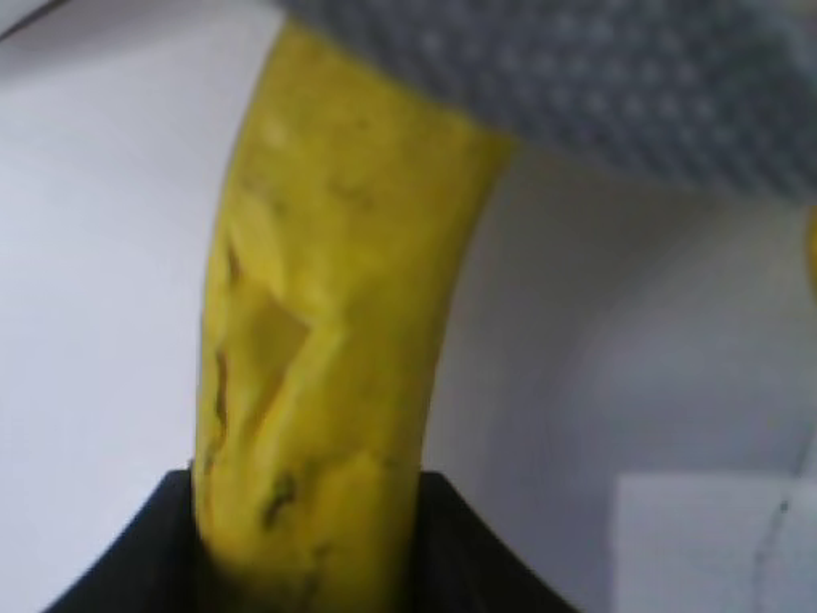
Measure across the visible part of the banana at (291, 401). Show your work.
Real size ~ 2.7 cm
Edge pixels: (199, 387), (424, 422)
Apparent size = sqrt((424 - 199)**2 + (422 - 387)**2) = 228 px
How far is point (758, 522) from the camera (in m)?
0.139
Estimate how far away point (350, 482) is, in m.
0.089
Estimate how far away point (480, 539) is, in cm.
9.5
